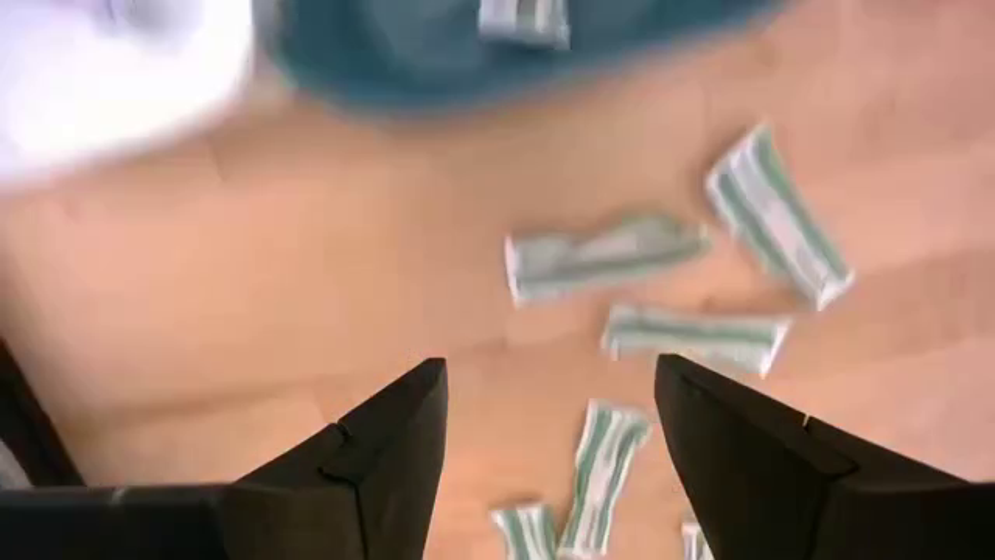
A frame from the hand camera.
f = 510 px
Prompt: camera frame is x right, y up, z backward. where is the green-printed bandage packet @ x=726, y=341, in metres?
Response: (0.102, -0.025, -0.228)

